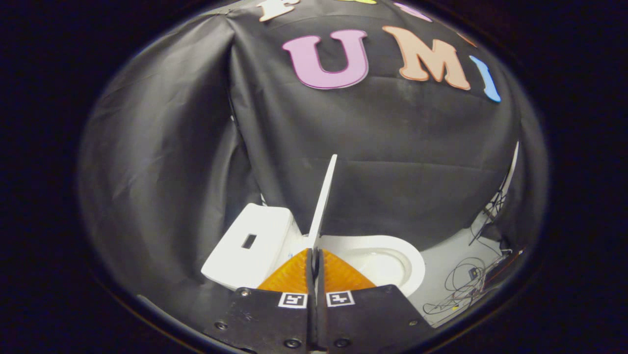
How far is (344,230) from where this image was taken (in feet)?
2.570

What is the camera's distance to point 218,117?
462 mm

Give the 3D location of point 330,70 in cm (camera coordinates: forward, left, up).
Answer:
(42.8, -4.3, 45.2)

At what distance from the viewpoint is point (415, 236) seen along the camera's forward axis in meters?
0.718

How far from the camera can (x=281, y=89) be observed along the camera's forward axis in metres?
0.494

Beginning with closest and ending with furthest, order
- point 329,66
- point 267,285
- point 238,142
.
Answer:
point 267,285 → point 329,66 → point 238,142

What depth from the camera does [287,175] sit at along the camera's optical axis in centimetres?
67.2

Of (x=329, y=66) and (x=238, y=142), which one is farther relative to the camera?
(x=238, y=142)

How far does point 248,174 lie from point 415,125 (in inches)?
27.07

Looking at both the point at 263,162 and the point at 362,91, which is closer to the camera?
the point at 362,91

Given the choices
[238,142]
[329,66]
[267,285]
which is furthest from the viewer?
[238,142]

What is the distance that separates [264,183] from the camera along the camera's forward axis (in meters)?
0.637

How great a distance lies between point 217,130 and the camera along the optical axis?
1.549 feet

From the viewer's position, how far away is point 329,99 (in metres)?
0.490

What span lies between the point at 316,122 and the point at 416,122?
0.376 m

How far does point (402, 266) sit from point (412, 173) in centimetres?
43.6

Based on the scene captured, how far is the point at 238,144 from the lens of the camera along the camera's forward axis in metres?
0.545

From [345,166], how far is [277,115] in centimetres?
35.1

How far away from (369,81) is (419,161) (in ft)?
1.292

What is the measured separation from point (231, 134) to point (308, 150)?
1.048 ft

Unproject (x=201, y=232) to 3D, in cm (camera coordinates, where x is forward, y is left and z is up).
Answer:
(39.0, 38.9, -19.8)

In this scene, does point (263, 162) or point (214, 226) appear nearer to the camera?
point (214, 226)

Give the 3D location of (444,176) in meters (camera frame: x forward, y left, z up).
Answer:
(0.532, -0.556, 0.021)
